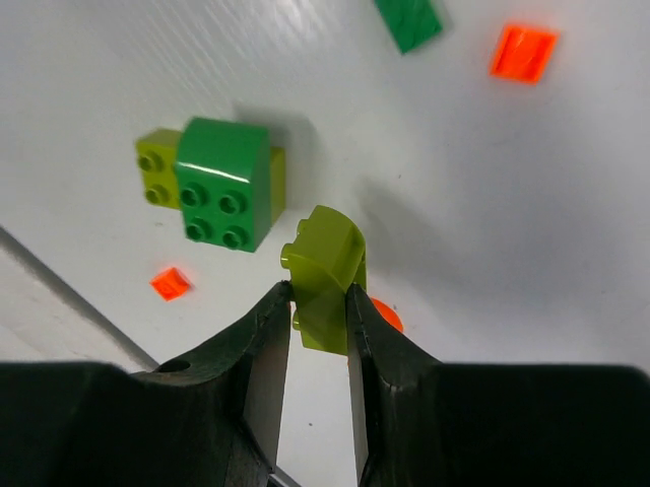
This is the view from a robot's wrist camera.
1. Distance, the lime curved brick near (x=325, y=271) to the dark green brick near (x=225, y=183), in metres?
0.050 metres.
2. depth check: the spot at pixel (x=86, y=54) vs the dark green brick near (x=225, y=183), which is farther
The spot at pixel (x=86, y=54).
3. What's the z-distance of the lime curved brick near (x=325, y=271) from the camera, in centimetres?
13.3 centimetres.
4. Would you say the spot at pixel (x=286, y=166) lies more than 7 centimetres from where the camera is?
Yes.
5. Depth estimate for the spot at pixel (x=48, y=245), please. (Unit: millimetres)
254 millimetres.
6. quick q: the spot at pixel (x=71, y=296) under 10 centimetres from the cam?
No.
